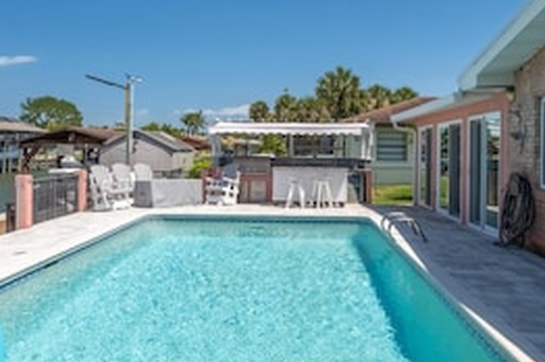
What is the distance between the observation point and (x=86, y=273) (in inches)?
406

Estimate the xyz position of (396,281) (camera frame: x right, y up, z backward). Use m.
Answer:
(2.03, -1.63, -9.56)

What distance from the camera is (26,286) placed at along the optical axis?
349 inches

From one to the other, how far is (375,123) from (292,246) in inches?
450

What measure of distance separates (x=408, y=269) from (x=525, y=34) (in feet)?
14.3

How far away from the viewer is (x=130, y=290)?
9.32 metres

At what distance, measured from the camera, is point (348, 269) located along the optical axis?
10562 mm

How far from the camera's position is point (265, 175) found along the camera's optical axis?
1992 cm

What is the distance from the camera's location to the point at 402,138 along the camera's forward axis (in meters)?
27.4

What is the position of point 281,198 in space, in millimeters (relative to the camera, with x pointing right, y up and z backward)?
(336, -553, -19328)

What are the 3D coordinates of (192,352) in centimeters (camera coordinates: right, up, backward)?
(-86, -186, -649)

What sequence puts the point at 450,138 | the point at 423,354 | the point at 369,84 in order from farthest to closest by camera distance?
the point at 369,84
the point at 450,138
the point at 423,354

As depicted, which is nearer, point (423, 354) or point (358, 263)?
point (423, 354)

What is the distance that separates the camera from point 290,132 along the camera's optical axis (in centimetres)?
2193

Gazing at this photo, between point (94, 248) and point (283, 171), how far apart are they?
27.3 feet

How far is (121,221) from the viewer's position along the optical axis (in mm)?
14594

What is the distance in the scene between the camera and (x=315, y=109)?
141ft

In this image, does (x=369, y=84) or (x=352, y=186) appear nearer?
(x=352, y=186)

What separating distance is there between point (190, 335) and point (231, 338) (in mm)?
508

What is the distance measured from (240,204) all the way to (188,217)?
350 centimetres

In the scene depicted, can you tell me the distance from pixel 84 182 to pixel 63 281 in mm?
7399

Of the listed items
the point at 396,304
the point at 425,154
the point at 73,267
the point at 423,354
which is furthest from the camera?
the point at 425,154
